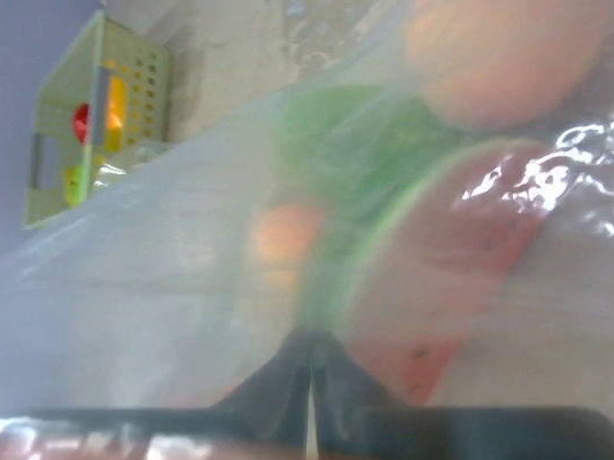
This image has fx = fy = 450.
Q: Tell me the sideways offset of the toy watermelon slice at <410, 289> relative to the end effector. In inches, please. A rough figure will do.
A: right by 2
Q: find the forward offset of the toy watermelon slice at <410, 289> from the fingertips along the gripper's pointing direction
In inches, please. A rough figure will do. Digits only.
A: 2
